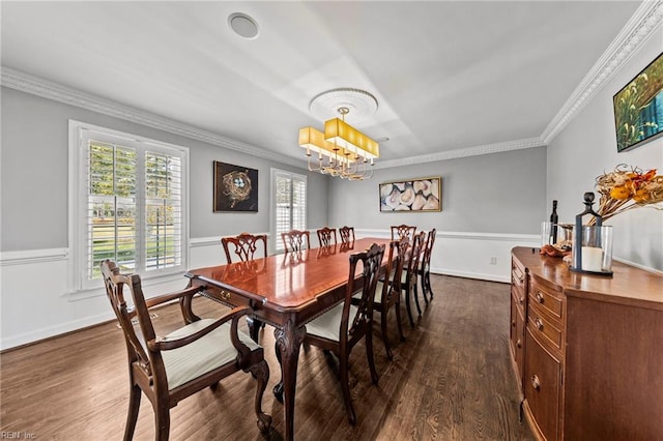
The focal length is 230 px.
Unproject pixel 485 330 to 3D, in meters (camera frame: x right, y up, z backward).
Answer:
(1.65, -1.18, -2.52)

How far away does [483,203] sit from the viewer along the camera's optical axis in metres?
4.41

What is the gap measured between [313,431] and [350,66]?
259 centimetres

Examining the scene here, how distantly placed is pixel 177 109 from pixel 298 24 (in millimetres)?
2099

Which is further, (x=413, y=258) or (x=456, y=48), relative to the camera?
(x=413, y=258)

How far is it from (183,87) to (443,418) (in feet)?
11.4

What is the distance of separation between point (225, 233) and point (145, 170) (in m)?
1.42

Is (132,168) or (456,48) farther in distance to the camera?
(132,168)

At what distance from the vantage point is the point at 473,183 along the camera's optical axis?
14.7ft

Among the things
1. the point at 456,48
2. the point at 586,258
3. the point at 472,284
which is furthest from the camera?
the point at 472,284

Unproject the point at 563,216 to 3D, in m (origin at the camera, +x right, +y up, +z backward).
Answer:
(3.01, 0.05, -3.05)

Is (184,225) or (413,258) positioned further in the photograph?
(184,225)

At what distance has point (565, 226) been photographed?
1.69 m

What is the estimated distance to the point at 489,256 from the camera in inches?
170

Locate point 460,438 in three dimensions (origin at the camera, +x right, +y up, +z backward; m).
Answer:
(0.72, -1.22, -1.31)

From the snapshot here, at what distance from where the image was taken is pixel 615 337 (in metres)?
0.93

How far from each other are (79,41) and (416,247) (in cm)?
342

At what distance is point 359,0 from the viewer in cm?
138

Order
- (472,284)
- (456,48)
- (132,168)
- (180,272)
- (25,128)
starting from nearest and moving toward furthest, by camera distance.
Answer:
(456,48) → (25,128) → (132,168) → (180,272) → (472,284)

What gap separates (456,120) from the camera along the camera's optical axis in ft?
10.3

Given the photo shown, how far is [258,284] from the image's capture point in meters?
1.56

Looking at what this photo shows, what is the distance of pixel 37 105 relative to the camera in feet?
7.55

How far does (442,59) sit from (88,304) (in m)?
4.30
